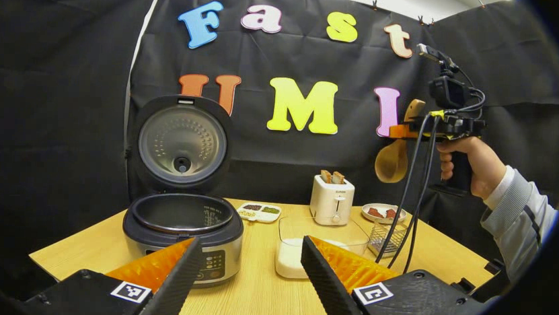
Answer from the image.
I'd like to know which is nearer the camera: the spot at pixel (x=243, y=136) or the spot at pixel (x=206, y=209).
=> spot at pixel (x=206, y=209)
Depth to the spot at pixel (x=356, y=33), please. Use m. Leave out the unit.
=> 0.955
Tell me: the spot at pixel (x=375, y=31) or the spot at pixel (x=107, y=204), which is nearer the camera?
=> spot at pixel (x=107, y=204)
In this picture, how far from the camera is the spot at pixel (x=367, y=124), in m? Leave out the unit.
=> 0.976
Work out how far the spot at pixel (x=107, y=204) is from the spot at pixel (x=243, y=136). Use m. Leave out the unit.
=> 0.800
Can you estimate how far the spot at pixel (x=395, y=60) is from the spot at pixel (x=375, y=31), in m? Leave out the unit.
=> 0.228
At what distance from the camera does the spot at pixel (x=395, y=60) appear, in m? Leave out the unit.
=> 0.964
